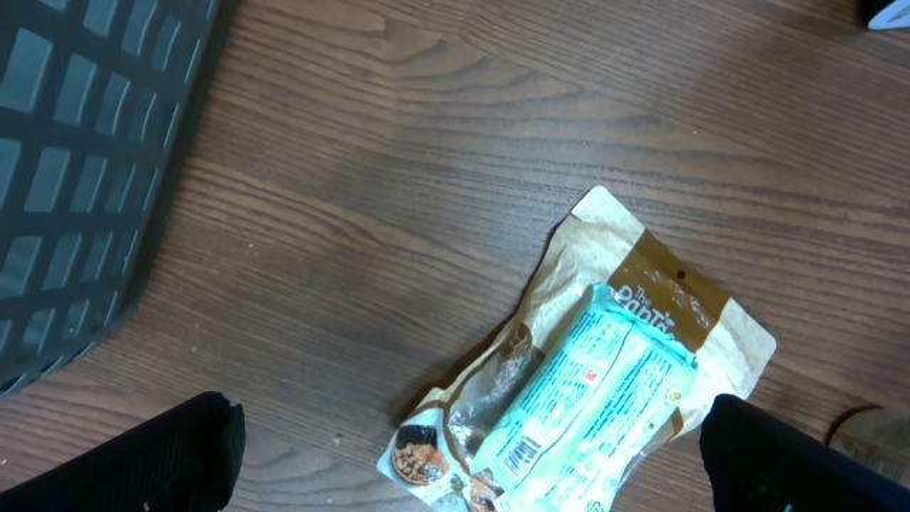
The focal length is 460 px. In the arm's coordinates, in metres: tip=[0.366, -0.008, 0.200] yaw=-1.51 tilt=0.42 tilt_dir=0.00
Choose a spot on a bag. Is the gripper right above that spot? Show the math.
Bag: pixel (597, 384)
Where the gripper would land: (445, 297)
Offset right in the image ≈ 0.084 m
Offset up in the image ≈ -0.040 m
Image right, in the arm's axes = (cos(yaw), sin(yaw)) = (cos(-1.51), sin(-1.51)) = (0.061, -0.998)
Image up, in the arm's axes = (-sin(yaw), cos(yaw)) = (0.998, 0.061)
Move = offset right × image right + offset up × image up = 0.084 × (0.061, -0.998) + (-0.040) × (0.998, 0.061) = (-0.035, -0.086) m
New position = tip + move = (0.366, -0.008) + (-0.035, -0.086) = (0.331, -0.094) m
Length of the move = √((-0.035)² + (-0.086)²) = 0.093 m
Lined up (within 0.02 m)? 0.093 ≥ 0.02, so no
